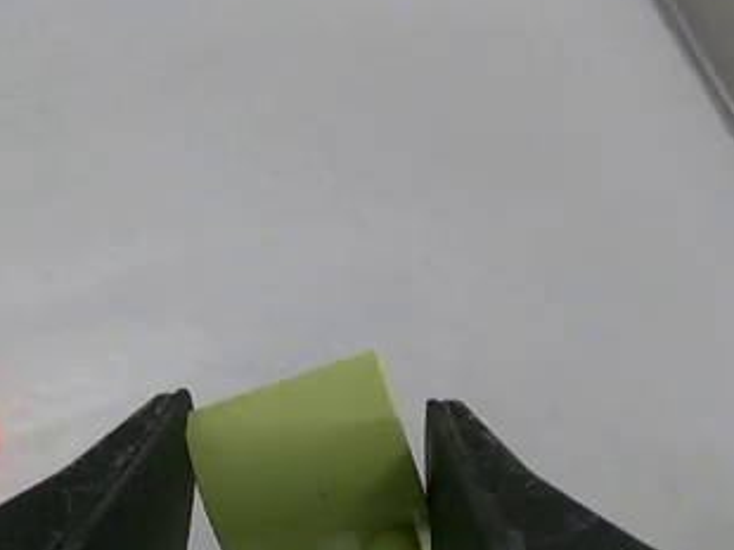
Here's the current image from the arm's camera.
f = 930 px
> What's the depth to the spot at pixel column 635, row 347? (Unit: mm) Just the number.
561
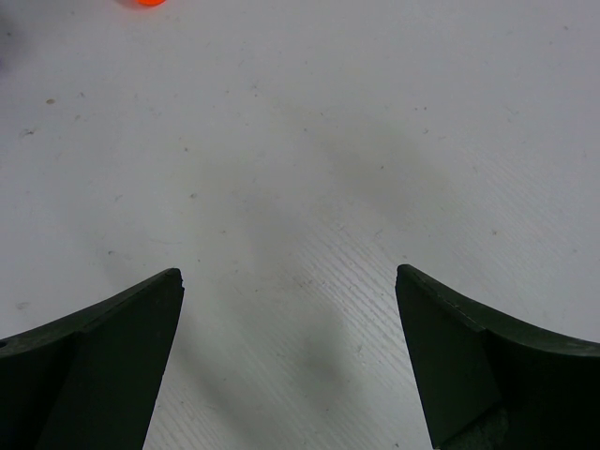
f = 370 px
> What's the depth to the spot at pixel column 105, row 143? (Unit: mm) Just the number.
255
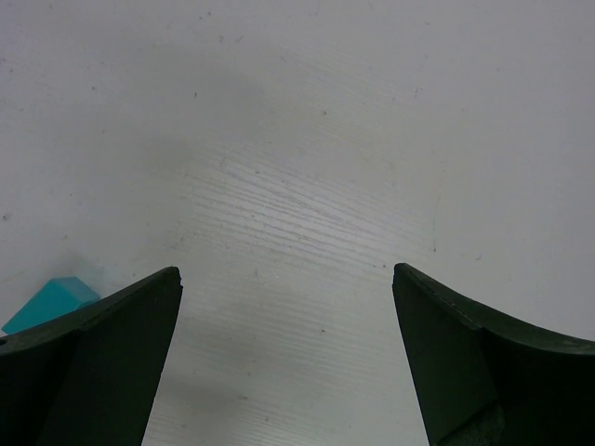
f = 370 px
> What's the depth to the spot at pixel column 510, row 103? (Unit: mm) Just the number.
293
